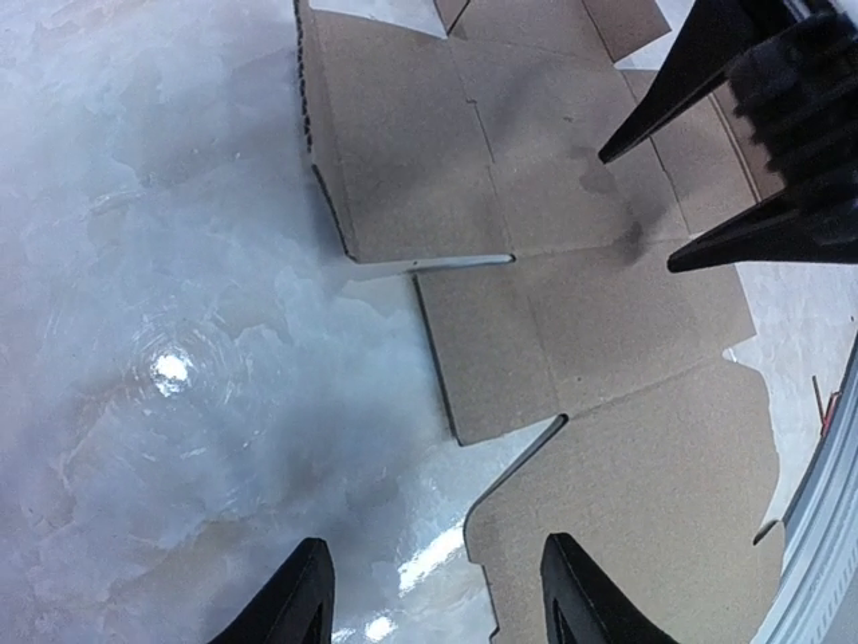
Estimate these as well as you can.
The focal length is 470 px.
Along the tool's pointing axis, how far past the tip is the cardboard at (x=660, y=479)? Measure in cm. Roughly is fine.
Looks like 6 cm.

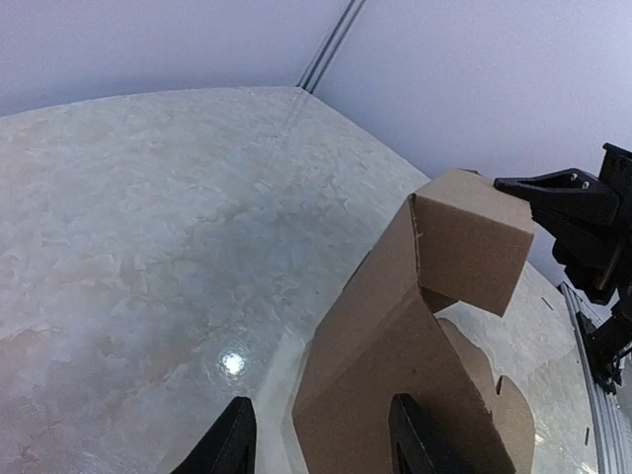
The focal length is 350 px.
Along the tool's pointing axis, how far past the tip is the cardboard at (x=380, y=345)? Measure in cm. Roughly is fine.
Looks like 2 cm.

